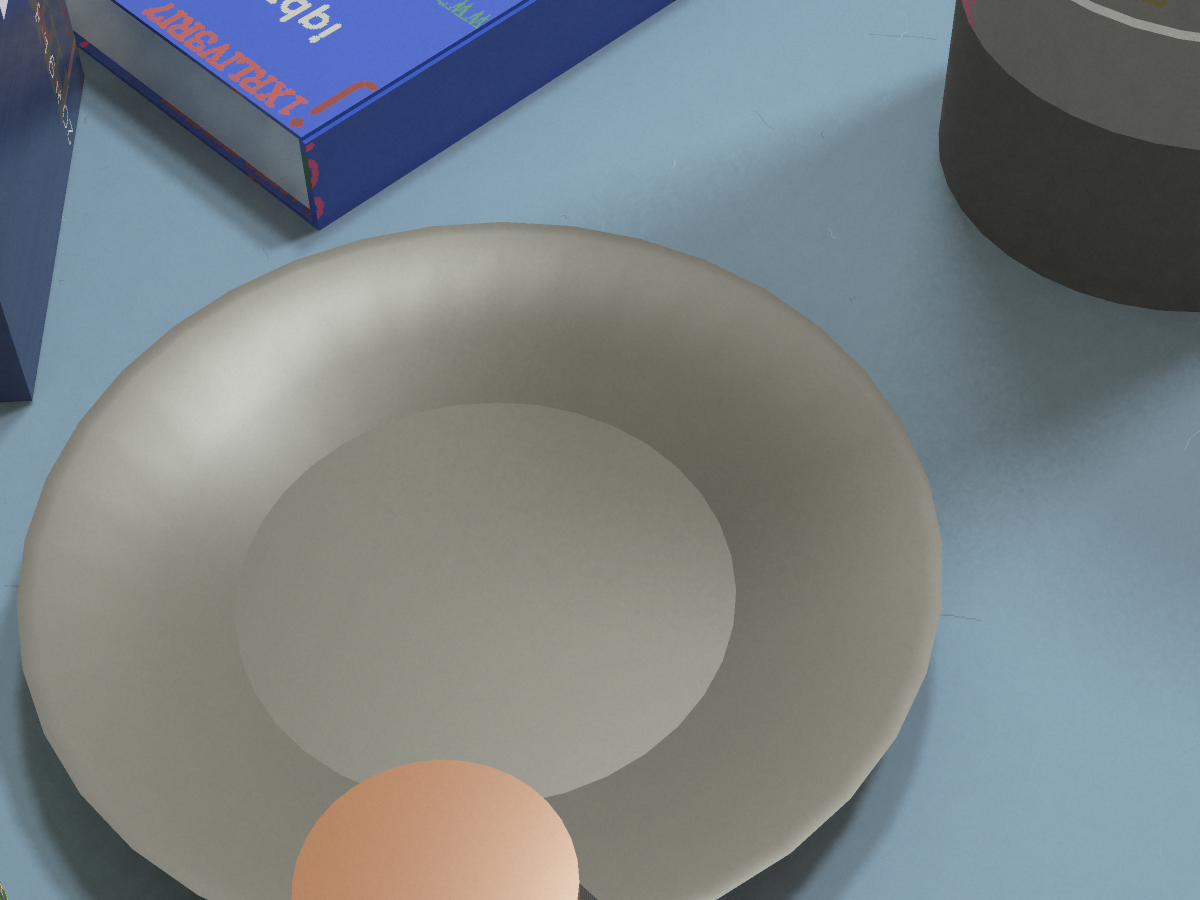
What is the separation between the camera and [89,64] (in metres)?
0.46

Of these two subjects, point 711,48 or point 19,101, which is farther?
point 711,48

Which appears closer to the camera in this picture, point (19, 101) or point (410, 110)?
point (19, 101)

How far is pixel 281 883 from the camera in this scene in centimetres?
31.7

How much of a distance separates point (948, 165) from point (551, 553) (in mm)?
122

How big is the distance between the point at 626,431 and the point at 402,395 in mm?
41

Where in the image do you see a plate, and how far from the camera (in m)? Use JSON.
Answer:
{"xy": [483, 560], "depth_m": 0.369}

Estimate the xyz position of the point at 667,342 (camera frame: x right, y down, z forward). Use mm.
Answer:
(12, -19, 390)

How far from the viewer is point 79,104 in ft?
1.48

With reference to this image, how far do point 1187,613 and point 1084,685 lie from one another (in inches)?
0.94

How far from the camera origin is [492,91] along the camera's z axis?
1.452 ft

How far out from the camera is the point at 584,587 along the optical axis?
36.5 cm

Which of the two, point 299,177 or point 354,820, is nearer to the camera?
point 354,820

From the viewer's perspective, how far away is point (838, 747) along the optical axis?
0.33 meters

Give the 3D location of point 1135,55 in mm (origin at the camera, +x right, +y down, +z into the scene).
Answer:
(90, -67, 369)

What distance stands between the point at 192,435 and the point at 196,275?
53mm

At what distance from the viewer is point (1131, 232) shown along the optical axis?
0.40 m

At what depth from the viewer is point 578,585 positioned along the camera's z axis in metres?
0.36
